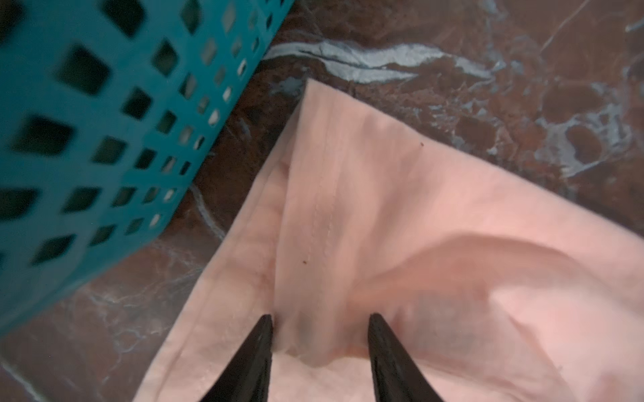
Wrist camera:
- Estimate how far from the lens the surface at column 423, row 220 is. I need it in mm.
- 96 mm.
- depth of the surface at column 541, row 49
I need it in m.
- 0.114 m.
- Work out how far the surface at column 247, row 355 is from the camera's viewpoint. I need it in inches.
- 2.8 in.
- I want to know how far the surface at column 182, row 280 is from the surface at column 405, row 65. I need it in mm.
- 144 mm.
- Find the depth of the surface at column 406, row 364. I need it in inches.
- 2.6 in.
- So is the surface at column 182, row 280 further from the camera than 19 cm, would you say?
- No.
